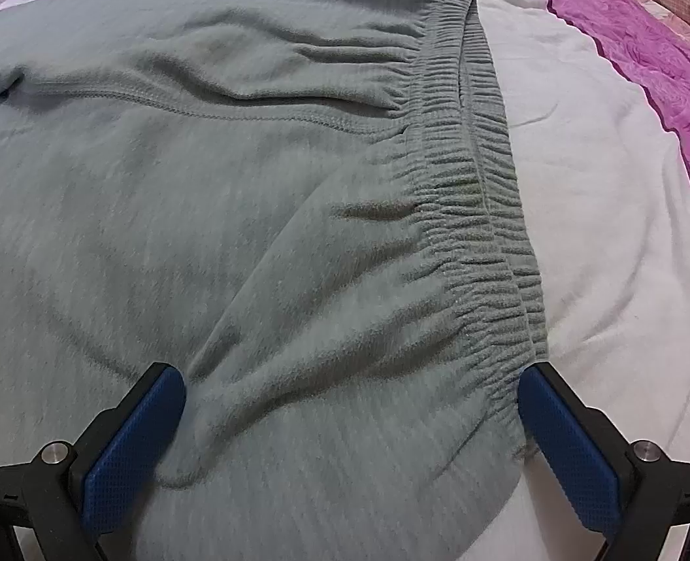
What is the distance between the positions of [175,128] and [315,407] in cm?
11.6

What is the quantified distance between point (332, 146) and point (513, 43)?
0.591 feet

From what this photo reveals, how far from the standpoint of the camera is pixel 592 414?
0.075 meters

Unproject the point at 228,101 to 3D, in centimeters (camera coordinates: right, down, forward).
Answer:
(-5.0, -7.6, 15.4)

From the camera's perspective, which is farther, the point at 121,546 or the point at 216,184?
the point at 216,184

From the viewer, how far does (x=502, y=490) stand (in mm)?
91

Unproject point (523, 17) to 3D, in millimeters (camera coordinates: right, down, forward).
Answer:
(154, -223, 265)

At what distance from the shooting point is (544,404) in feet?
0.289

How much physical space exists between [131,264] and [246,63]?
0.373ft

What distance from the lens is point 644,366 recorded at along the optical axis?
0.111 metres

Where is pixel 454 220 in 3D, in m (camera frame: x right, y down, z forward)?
(0.036, -0.020, 0.129)

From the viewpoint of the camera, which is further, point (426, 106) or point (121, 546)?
point (426, 106)

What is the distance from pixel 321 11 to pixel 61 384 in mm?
248

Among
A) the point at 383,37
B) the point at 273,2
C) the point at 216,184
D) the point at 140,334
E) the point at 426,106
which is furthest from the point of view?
the point at 273,2

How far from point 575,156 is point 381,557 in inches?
6.87

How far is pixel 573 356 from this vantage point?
11.2cm

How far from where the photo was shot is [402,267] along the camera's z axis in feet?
0.396

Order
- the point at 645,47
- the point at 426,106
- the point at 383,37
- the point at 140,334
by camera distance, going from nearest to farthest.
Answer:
1. the point at 140,334
2. the point at 426,106
3. the point at 383,37
4. the point at 645,47

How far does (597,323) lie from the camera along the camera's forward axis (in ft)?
0.386

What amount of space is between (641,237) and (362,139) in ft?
0.417

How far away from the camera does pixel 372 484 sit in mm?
90

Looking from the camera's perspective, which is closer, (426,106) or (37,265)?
(37,265)

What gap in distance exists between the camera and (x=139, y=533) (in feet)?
0.248
